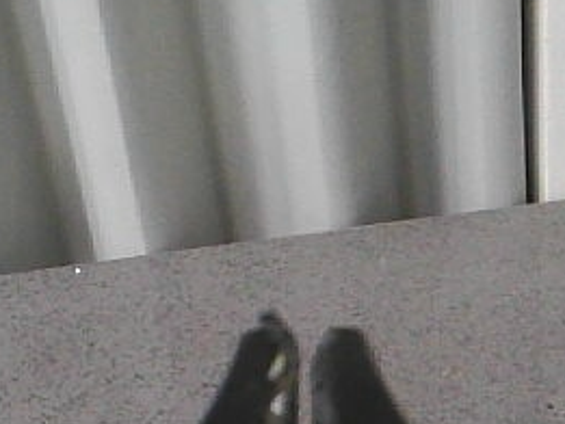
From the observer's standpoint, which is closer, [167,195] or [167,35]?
[167,35]

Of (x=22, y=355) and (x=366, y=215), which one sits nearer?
(x=22, y=355)

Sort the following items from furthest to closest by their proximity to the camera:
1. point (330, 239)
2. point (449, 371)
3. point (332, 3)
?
point (330, 239) → point (332, 3) → point (449, 371)

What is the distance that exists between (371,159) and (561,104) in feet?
0.437

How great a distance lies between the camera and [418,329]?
635 millimetres

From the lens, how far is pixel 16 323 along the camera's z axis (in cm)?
69.5

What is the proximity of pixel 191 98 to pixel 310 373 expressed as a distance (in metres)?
0.627

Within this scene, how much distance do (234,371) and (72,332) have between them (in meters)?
0.592

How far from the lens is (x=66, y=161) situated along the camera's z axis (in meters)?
0.739

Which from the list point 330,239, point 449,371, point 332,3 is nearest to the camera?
point 449,371

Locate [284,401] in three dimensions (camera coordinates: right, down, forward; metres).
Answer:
(0.000, 0.017, 0.098)

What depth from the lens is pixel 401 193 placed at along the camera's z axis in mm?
761

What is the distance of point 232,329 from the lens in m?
0.659

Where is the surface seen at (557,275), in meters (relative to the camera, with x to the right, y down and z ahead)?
(0.171, 0.039, 0.662)

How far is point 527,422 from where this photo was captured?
55.9cm

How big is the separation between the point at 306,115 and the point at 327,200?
0.066m

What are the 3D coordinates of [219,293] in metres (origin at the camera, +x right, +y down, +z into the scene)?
(-0.041, 0.052, 0.695)

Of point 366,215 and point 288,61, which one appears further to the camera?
point 366,215

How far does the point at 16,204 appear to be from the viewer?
748 mm

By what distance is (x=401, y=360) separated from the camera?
61.4cm

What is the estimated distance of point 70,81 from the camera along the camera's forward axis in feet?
2.273

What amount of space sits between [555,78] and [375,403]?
62.6 centimetres

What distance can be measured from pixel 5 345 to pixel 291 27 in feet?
0.883
